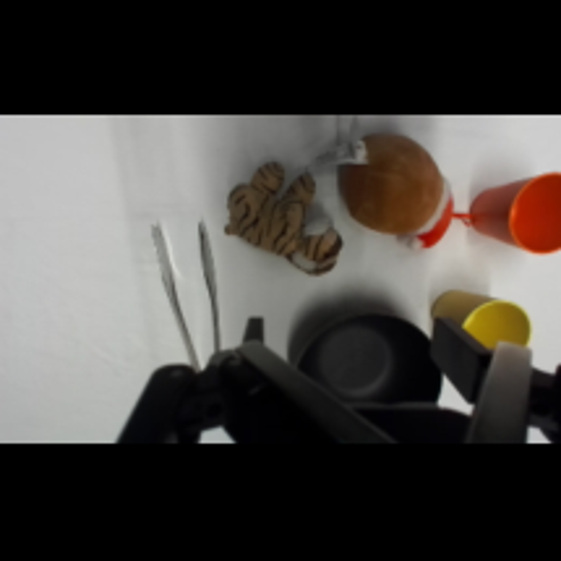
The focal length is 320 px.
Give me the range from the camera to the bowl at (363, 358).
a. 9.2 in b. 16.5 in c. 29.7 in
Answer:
b. 16.5 in
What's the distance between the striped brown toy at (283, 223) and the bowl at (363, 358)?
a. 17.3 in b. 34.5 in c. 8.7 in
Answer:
c. 8.7 in
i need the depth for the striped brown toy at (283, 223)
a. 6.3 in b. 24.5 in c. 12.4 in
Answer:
c. 12.4 in
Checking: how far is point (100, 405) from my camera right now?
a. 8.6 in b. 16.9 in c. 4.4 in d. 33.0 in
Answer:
b. 16.9 in
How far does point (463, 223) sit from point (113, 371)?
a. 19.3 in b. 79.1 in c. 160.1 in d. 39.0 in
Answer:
a. 19.3 in
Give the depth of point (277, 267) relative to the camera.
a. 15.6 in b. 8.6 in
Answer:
a. 15.6 in
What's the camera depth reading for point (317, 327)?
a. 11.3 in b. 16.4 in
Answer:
b. 16.4 in
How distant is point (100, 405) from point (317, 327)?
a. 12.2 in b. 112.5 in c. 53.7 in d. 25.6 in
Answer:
a. 12.2 in
